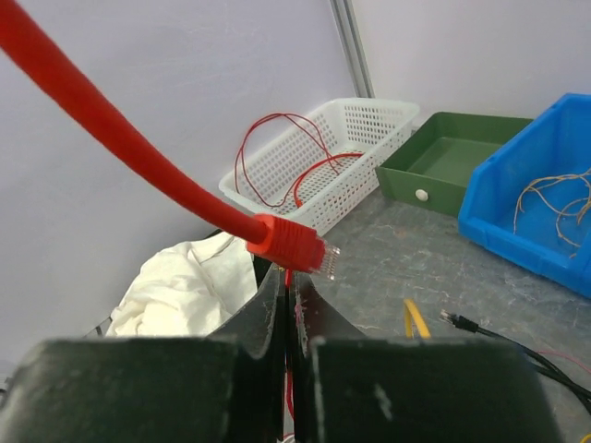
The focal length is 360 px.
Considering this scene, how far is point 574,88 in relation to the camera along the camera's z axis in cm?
52.9

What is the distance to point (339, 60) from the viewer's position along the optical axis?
2.656 ft

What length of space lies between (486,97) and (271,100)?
40.6 centimetres

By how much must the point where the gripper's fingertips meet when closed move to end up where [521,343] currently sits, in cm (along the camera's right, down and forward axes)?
(25.4, 11.4, 24.6)

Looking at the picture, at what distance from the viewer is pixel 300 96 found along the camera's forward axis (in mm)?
784

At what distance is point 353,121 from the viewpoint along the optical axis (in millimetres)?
798

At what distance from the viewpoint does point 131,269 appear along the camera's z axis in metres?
0.694

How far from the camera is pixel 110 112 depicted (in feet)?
0.201

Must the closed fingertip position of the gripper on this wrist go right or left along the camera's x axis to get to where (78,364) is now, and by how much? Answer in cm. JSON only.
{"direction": "left", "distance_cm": 1.8}

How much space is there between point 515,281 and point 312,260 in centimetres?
43.9

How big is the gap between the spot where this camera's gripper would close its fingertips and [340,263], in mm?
442

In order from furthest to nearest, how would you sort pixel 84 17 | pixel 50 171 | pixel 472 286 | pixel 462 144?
pixel 462 144 > pixel 50 171 > pixel 84 17 > pixel 472 286

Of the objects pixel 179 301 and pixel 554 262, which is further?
pixel 179 301

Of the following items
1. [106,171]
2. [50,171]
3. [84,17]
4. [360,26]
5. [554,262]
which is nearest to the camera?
[554,262]

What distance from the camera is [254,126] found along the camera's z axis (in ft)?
2.443

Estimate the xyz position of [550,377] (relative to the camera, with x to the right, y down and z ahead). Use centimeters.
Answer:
(26.0, 15.6, 36.0)

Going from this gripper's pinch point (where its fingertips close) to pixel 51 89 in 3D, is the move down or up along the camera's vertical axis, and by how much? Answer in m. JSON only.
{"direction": "up", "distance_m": 0.041}

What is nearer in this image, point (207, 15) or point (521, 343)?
point (521, 343)

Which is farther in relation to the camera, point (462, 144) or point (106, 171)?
point (462, 144)

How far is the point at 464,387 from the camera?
0.031 m

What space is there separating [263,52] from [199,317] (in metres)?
0.516

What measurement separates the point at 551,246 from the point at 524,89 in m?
0.282

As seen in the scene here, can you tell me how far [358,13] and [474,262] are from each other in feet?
1.835

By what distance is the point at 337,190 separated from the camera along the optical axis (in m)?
0.586

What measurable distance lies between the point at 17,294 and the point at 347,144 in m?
0.701

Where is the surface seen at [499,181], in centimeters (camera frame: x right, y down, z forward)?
(27.5, -5.5, 48.0)

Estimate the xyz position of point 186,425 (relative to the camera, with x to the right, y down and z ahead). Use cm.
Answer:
(-0.9, 1.7, 2.9)
